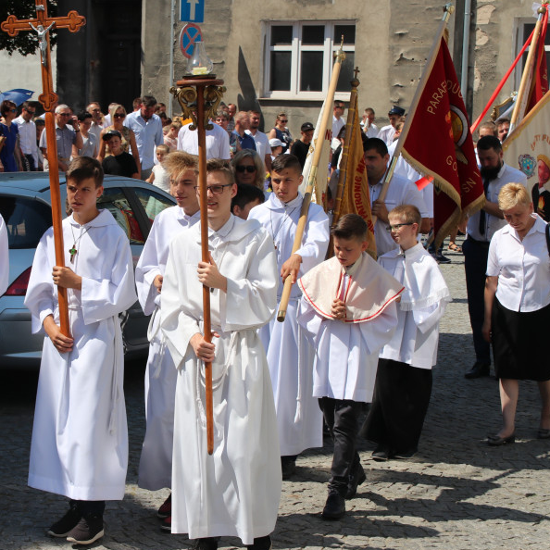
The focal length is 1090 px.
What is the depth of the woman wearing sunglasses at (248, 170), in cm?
775.4
